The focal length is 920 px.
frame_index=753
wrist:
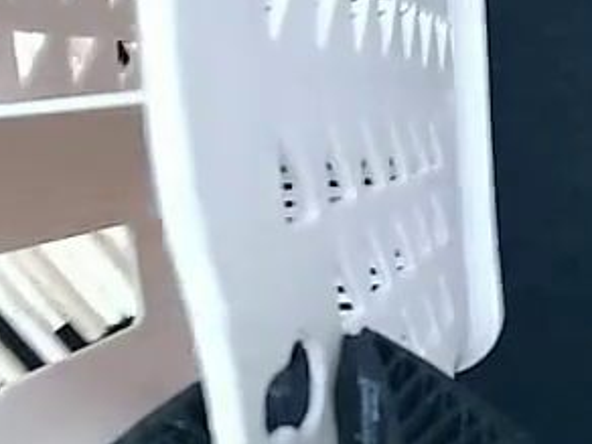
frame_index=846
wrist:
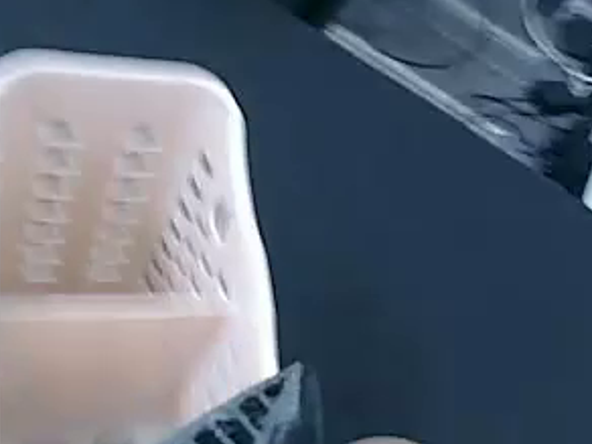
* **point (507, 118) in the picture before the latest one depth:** 0.256 metres
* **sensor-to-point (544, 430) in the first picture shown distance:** 0.265 metres
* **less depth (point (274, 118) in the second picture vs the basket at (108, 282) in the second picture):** The basket at (108, 282) in the second picture
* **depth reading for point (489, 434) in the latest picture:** 0.431 metres
